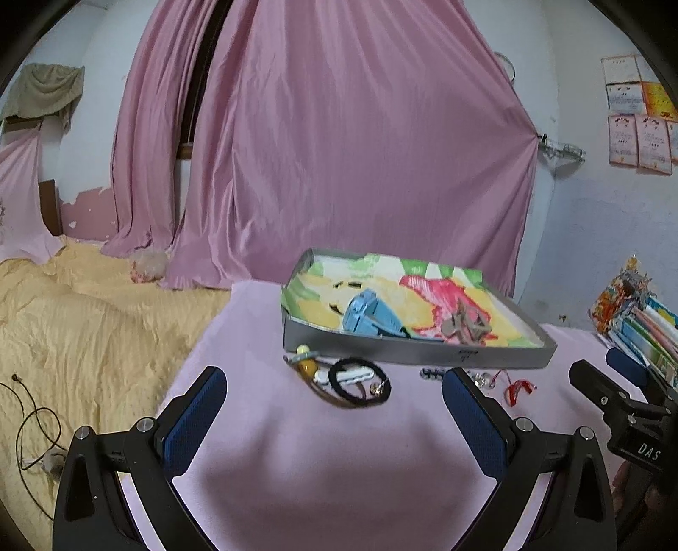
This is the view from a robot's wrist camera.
how far away is the spot at (125, 243) from the camera in this shot
I need it in mm. -> 1143 mm
Is the spot at (509, 254) farther from the camera than the spot at (117, 278), or is it the other way around? -> the spot at (509, 254)
Can you see whether the spot at (286, 485) or the spot at (351, 223) is farther from the camera? -> the spot at (351, 223)
Quick one: depth of the spot at (481, 459)? I need it in mm. -> 67 mm
Report the depth value at the spot at (179, 427). I need it in mm. -> 64 mm
